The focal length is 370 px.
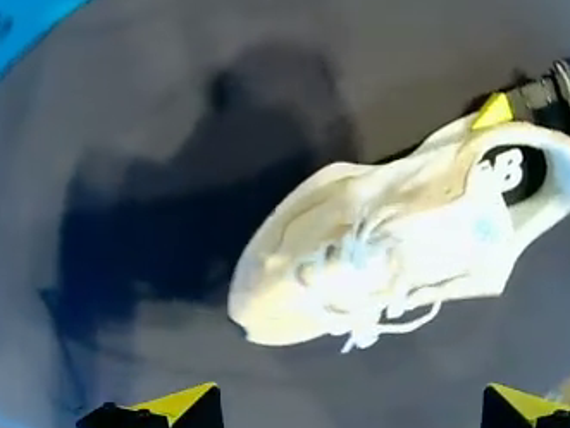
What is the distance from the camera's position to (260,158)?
292 millimetres

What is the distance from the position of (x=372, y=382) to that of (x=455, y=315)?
4.28 inches

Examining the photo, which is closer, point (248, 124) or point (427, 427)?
point (248, 124)

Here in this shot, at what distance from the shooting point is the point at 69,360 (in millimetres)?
323

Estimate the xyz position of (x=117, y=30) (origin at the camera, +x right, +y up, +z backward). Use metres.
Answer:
(-0.154, 0.163, -0.269)

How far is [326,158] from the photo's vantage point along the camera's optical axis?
0.961 feet

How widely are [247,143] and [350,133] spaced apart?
0.08 meters

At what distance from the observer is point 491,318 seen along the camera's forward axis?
32.2cm

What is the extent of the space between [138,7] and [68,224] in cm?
20.0

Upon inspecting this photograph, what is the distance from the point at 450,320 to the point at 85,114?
396 millimetres

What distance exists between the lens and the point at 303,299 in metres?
0.23

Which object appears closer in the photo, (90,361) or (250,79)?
(250,79)

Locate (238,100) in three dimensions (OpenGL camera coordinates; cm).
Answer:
(-4.0, 9.1, -28.4)

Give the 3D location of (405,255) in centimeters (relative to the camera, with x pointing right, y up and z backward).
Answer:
(7.2, -2.4, -20.8)

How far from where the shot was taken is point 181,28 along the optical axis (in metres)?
0.27

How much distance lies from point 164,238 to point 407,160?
20.6cm

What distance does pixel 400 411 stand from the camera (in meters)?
0.34

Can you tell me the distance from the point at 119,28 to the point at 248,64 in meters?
0.13

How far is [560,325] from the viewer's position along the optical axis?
0.33 m

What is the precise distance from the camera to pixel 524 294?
31.8 centimetres

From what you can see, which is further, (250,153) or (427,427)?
(427,427)
